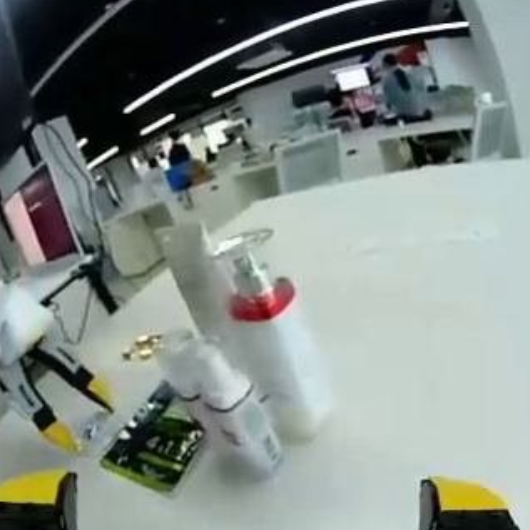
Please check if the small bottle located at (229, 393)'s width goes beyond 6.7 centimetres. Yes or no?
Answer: No.
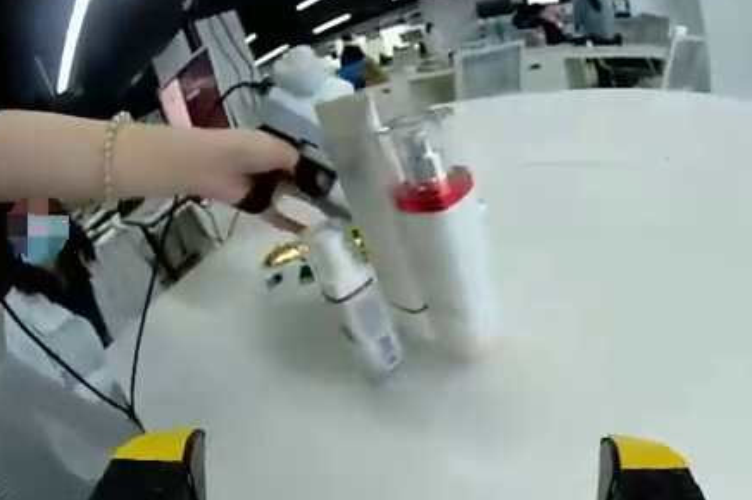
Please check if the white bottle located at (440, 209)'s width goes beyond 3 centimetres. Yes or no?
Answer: Yes.
